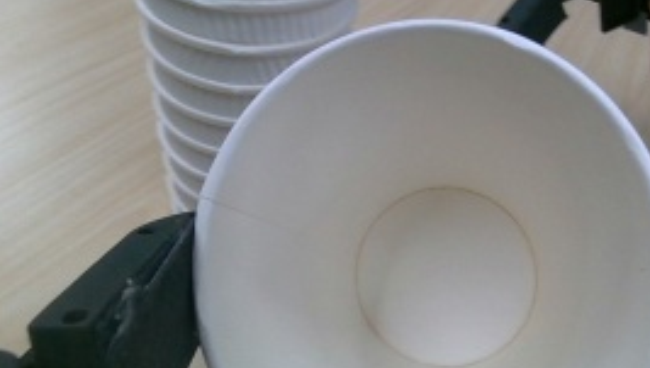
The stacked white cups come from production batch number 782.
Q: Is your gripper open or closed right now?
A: Open around the cup's width
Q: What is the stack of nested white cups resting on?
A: The stack is on a light wood-grain surface.
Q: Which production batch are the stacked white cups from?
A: Batch 782
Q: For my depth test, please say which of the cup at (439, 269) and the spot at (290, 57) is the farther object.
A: The spot at (290, 57).
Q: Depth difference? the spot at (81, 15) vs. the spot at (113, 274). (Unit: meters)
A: The spot at (81, 15) sits 0.311m further back.
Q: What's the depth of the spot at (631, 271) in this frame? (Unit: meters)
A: That's 0.081m.
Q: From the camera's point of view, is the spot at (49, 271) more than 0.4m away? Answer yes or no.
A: No
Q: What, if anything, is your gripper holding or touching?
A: My gripper is touching a white paper cup, which sits between its black fingers.
